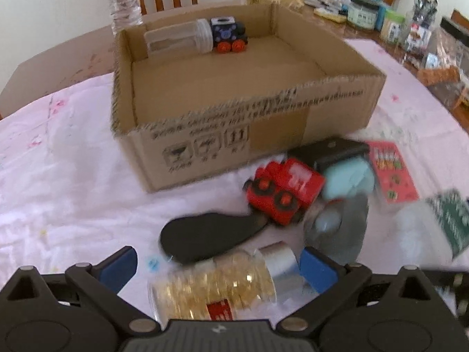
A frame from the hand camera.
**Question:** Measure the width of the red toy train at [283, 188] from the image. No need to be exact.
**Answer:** About 2 inches

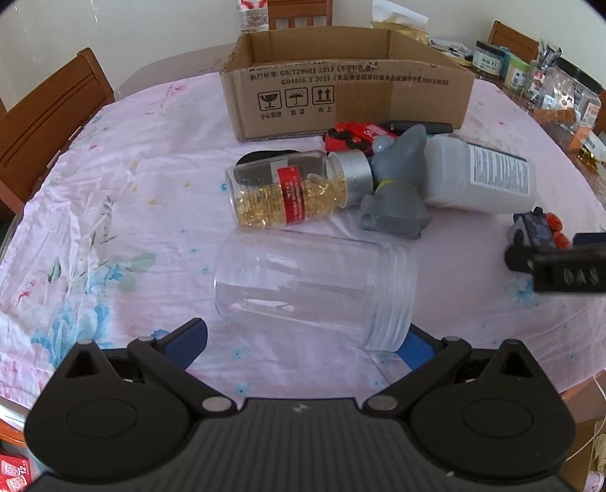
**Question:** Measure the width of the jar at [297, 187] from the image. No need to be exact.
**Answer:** About 2 inches

